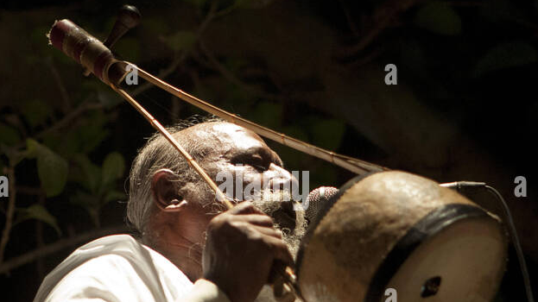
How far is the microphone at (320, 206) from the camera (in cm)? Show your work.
Edge pixels: (336, 187), (307, 226)
True size across the view ≈ 10.0 cm
Apparent size = √((336 - 307)² + (226 - 187)²) = 49 px
Focal length ≈ 990 px
Distance from the camera = focal length · true size / apparent size = 990 · 10.0 / 49 = 202.0 cm
